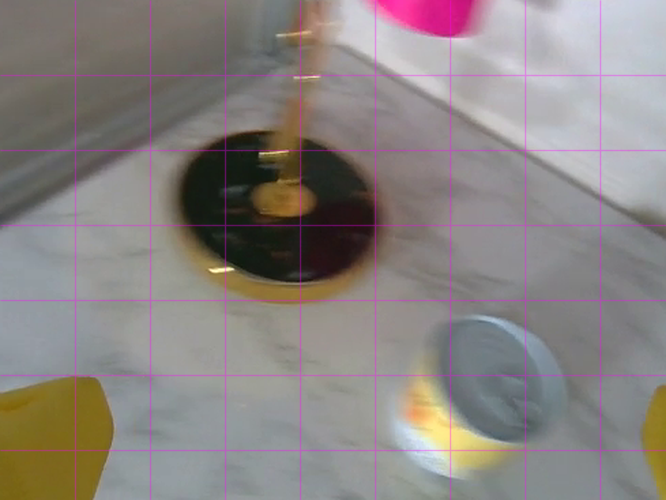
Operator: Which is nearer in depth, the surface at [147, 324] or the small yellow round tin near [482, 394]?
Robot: the small yellow round tin near [482, 394]
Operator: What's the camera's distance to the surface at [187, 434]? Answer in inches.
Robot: roughly 11.6 in
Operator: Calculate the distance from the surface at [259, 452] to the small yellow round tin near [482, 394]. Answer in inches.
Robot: roughly 4.9 in
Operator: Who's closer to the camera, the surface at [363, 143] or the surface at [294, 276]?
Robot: the surface at [294, 276]
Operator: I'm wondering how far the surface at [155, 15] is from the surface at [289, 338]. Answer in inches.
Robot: roughly 11.9 in
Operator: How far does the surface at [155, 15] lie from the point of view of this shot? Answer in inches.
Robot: roughly 18.0 in
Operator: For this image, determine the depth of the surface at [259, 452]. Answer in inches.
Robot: roughly 11.6 in
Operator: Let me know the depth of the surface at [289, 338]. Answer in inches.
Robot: roughly 13.5 in
